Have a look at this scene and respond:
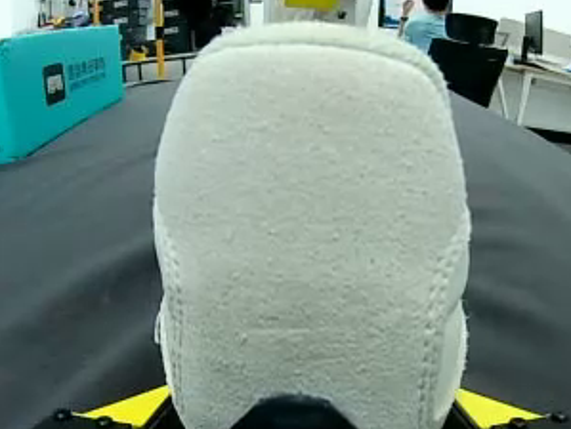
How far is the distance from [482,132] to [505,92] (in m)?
3.124

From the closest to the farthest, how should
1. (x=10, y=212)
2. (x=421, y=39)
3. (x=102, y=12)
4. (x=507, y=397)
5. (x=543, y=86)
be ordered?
(x=507, y=397)
(x=10, y=212)
(x=421, y=39)
(x=102, y=12)
(x=543, y=86)

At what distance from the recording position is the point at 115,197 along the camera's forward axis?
29.9cm

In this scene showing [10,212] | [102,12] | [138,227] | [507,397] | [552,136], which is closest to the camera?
[507,397]

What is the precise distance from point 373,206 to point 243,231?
0.067 ft

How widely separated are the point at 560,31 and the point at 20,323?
4128 mm

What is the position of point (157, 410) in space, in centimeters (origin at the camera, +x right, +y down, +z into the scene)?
(-3.0, 4.4, 8.1)

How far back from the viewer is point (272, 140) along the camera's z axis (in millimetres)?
61

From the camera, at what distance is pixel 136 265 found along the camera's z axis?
213mm

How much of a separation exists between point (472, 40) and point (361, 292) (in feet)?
7.054

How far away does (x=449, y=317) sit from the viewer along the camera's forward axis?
0.064 metres

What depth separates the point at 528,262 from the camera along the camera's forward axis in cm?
20.4

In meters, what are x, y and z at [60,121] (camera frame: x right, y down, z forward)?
(-0.334, -0.142, 0.520)

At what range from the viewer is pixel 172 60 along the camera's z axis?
2.587 m

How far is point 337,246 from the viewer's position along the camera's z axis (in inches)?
2.41

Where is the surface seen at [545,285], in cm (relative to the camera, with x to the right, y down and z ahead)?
(14.0, 3.6, 18.3)

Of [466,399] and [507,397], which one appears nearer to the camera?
[466,399]

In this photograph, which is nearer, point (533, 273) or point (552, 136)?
point (533, 273)

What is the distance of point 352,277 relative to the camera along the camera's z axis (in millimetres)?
61

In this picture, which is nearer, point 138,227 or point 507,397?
point 507,397

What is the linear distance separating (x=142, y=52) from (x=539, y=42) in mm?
2947

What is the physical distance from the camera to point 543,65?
261.3 cm
